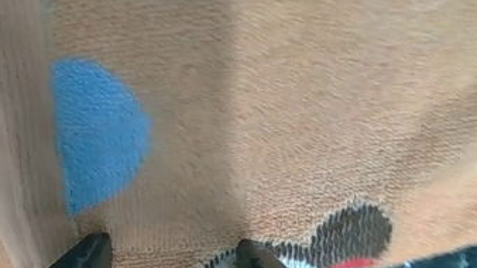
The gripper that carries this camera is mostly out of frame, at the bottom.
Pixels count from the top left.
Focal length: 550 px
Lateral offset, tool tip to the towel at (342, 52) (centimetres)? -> Probably 4.1 cm to the right.
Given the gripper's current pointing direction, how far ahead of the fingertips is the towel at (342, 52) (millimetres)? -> About 28 mm along the axis.
